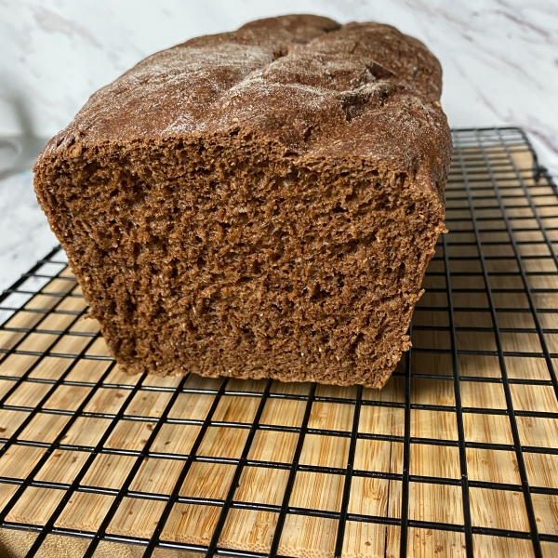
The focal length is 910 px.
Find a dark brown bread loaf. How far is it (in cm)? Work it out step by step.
Pixel: (259, 202)
Edges: (74, 272), (448, 129)
Apparent span = √((448 − 74)² + (272 − 129)²) = 400 px
True span ≈ 11.3 cm
Distance = focal length × true span / apparent span = 910 × 11.3 / 400 = 25.7 cm
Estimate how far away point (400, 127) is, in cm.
25.2
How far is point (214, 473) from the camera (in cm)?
25.8
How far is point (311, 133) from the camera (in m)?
0.24
